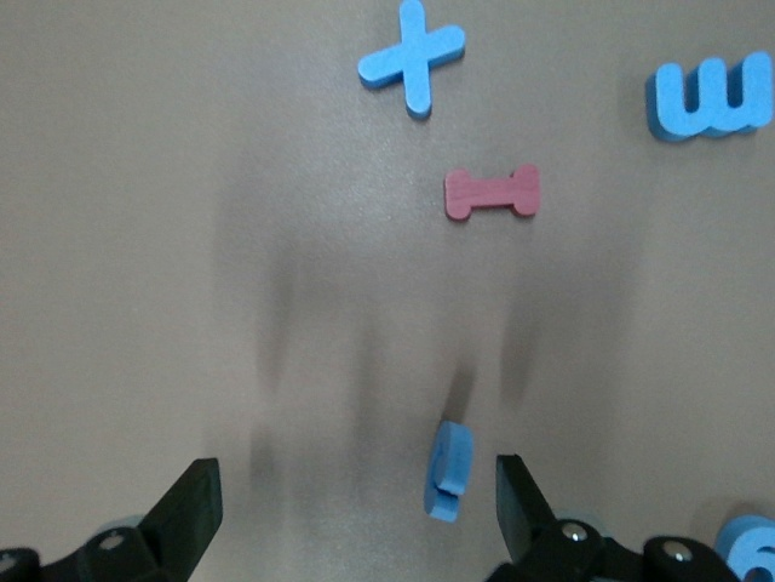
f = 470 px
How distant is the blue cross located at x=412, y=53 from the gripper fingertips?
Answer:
approximately 14.2 centimetres
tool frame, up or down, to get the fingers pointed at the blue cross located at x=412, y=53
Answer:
up
